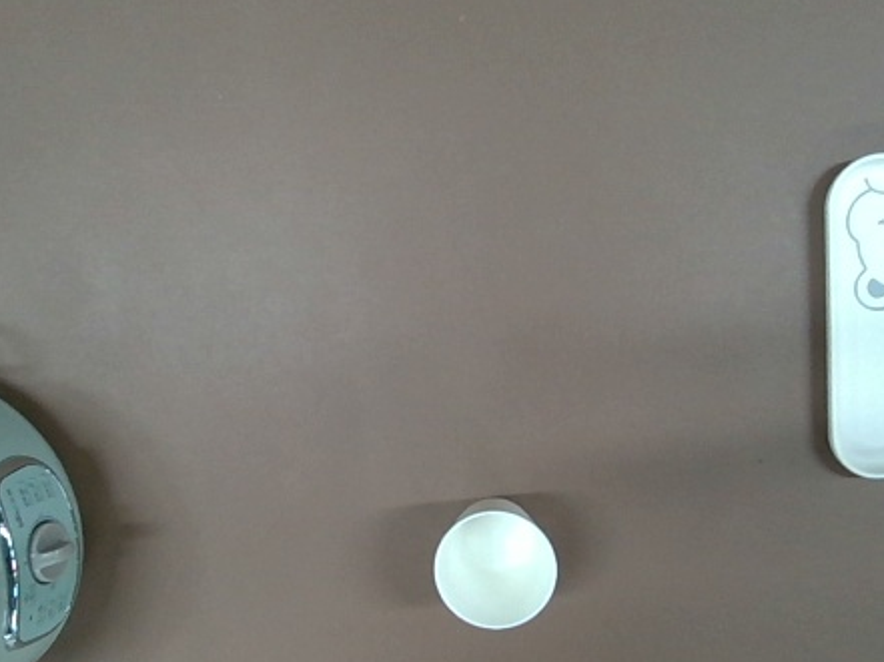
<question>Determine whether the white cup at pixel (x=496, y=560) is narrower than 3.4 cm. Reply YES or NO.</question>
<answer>NO</answer>
